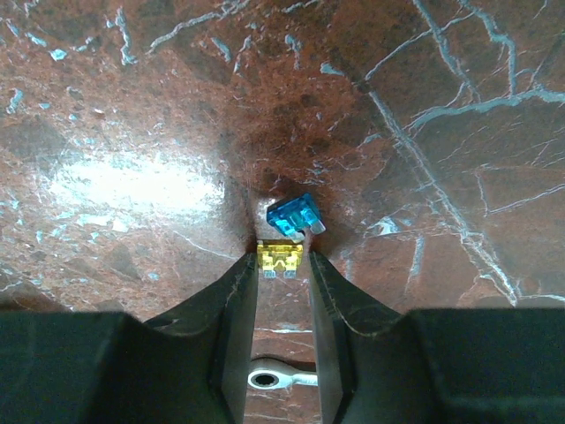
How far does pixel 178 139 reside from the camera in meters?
0.116

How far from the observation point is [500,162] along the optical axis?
0.405ft

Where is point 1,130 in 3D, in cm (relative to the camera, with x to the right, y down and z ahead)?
(-9.3, -2.8, 11.3)

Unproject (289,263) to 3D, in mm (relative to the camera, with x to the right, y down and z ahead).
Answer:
(2, 20, 145)

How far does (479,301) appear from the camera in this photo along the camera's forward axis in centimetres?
17.0

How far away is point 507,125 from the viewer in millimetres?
115

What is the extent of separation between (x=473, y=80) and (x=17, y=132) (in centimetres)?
14.8

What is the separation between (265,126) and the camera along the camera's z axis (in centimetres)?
11.4

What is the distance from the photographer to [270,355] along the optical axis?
0.196 m

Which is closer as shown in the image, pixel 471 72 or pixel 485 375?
pixel 485 375

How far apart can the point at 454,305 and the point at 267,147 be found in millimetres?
125

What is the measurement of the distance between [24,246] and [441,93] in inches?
6.68

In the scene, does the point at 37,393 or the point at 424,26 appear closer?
the point at 37,393

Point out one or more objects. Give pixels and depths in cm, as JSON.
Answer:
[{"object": "blue fuse", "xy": [293, 215], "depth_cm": 13.1}, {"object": "yellow fuse", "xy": [279, 258], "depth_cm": 14.4}]

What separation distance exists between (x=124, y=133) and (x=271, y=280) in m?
0.086

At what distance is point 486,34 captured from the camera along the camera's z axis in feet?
0.322

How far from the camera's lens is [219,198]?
130 millimetres

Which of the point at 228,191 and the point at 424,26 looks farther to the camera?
the point at 228,191
